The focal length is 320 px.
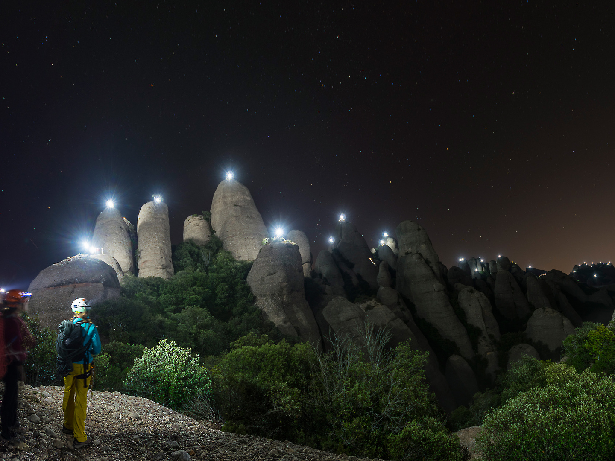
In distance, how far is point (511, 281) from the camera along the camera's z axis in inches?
1611

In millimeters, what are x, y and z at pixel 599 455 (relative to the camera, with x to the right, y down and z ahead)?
(7930, 6112, 8744)

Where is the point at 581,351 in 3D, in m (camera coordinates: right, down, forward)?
(20.08, 8.92, 23.67)

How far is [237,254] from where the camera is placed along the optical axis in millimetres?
37105

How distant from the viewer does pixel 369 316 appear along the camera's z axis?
30385 millimetres

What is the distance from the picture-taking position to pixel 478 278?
1990 inches

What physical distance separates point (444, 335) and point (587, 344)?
41.4 ft

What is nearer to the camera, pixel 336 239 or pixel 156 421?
pixel 156 421

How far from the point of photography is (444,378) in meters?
28.8

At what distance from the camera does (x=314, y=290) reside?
35428mm

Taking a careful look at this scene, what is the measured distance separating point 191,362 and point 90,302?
11933 millimetres

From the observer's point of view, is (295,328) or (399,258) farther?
(399,258)

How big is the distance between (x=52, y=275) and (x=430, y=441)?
23158 mm

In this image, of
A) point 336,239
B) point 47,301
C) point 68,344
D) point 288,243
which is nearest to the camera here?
point 68,344

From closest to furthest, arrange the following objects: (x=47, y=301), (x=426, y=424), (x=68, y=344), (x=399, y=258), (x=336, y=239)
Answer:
(x=68, y=344), (x=426, y=424), (x=47, y=301), (x=399, y=258), (x=336, y=239)

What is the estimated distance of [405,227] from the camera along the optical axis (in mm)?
42352

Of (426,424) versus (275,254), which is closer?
(426,424)

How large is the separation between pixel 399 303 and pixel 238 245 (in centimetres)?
1924

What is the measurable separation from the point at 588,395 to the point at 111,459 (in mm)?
14001

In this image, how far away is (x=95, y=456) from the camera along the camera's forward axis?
5275mm

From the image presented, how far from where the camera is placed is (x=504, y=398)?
71.6 ft

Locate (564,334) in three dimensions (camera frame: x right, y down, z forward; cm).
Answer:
(2436, 985, 3054)

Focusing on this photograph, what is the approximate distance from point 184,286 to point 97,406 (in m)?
22.4
